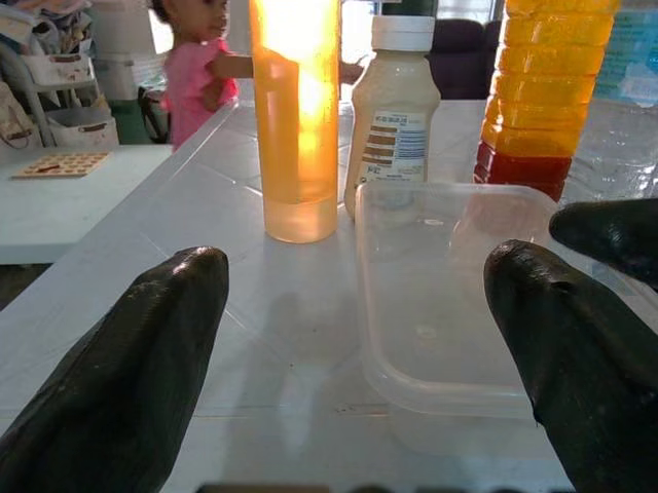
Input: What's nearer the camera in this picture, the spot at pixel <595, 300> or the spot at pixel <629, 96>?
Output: The spot at pixel <595, 300>.
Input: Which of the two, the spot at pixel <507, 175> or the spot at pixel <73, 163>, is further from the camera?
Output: The spot at pixel <73, 163>.
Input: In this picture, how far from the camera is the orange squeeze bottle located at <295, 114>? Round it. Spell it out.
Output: Twenty-five centimetres.
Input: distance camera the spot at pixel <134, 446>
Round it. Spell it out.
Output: Six centimetres.
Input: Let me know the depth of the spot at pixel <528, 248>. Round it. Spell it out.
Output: Nine centimetres.
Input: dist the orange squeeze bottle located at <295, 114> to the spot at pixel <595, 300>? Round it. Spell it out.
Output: Twenty-one centimetres.
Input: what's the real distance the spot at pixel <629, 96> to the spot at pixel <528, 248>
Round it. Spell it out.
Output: Twenty-six centimetres.
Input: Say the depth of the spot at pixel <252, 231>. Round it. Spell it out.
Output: Thirty-one centimetres.
